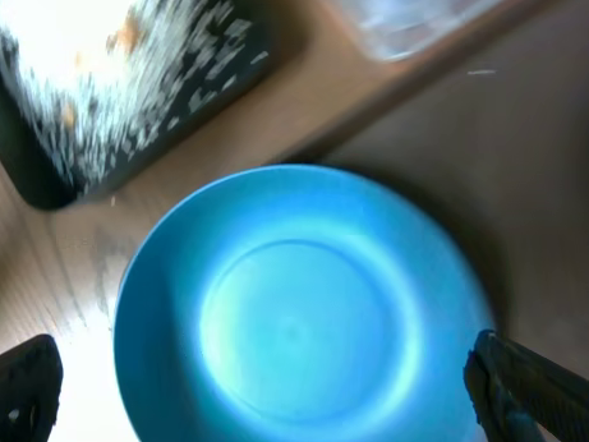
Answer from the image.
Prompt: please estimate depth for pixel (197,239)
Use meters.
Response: Approx. 0.253 meters

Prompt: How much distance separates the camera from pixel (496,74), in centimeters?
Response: Approx. 26.3 centimeters

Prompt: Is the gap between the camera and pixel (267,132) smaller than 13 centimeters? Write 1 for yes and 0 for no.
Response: 0

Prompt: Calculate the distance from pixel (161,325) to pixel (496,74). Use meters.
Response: Approx. 0.260 meters

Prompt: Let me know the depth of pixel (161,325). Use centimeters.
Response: Approx. 25.8 centimeters

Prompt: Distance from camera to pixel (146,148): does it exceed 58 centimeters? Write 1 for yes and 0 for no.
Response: 0

